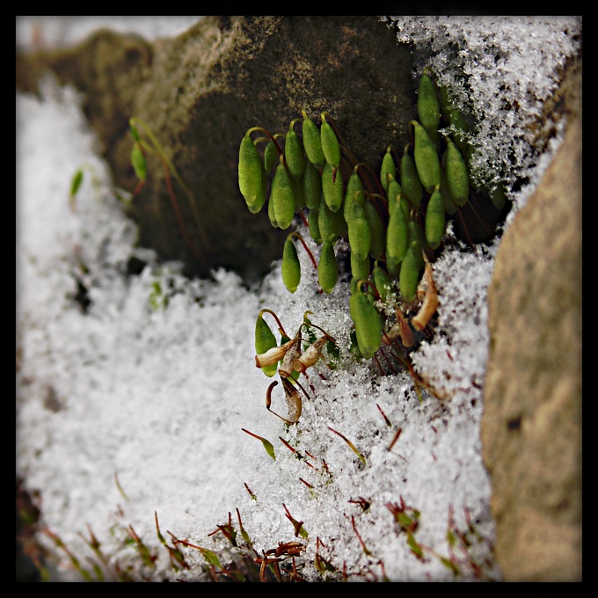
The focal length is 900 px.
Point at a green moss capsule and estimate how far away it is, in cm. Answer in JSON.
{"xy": [367, 324], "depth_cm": 5.2}
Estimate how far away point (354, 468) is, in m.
0.053
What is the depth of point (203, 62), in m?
0.060
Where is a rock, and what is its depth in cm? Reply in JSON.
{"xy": [537, 372], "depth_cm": 4.5}
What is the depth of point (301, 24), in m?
0.055
